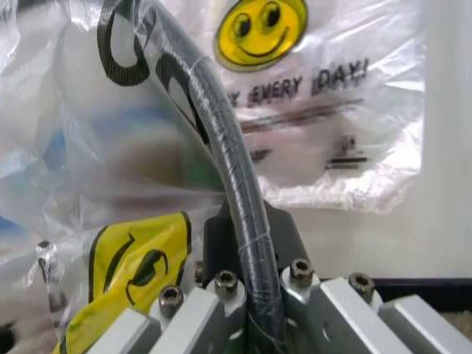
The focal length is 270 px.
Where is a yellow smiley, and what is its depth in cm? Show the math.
Location: (259, 29)
Endpoints: (216, 35), (301, 35)
Size in the image = 301 − 216 = 85 px
Physical size ≈ 10.4 cm
Distance from the camera = focal length × physical size / size in the image = 270 × 10.4 / 85 = 33.0 cm
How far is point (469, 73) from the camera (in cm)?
31.4
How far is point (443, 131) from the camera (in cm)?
34.2
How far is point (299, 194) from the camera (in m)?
0.364
